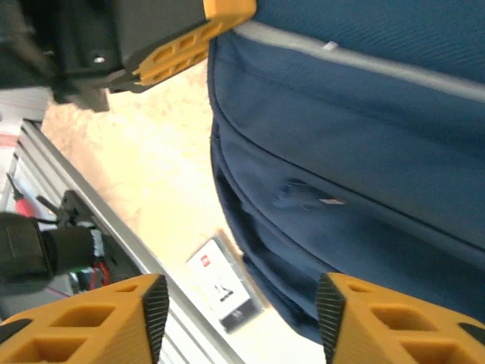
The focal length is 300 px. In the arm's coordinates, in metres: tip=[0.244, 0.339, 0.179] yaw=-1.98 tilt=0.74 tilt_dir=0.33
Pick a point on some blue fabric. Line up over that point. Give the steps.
Blue fabric: pixel (308, 130)
Going straight down, the gripper lands at: (307, 255)
Error right in the picture: about 0.005 m
Error up in the picture: about 0.059 m
Picture right, in the arm's axes = (cos(yaw), sin(yaw)) = (cos(-1.98), sin(-1.98)) = (-0.398, -0.917)
Picture up, in the arm's axes = (-sin(yaw), cos(yaw)) = (0.917, -0.398)
Move = error right * picture right + error up * picture up = 0.005 * (-0.398, -0.917) + 0.059 * (0.917, -0.398) = (0.052, -0.028) m
Target = tip + move = (0.244, 0.339) + (0.052, -0.028) = (0.296, 0.311) m
Distance to move = sqrt(0.052^2 + (-0.028)^2) = 0.059 m
Lined up before the move (within 0.02 m)? 0.059 >= 0.02, so no
